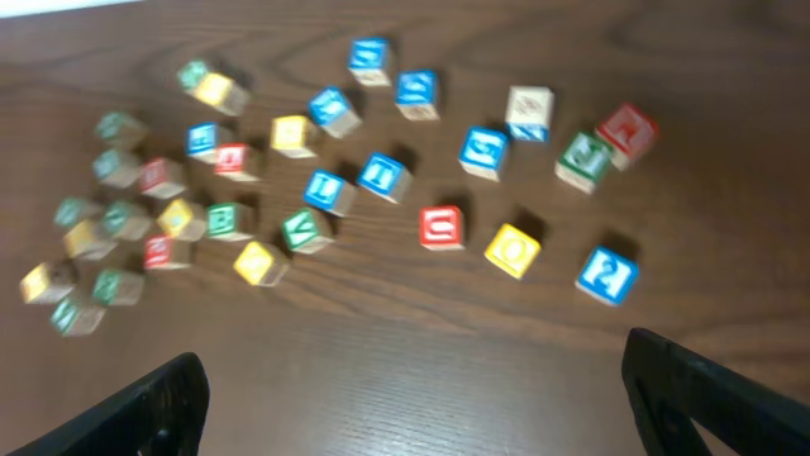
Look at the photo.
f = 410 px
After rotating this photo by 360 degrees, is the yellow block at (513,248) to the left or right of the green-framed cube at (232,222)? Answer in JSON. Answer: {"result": "right"}
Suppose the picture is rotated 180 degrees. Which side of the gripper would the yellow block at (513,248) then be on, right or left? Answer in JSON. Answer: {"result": "left"}
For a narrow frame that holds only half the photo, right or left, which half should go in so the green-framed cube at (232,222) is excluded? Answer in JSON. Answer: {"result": "right"}
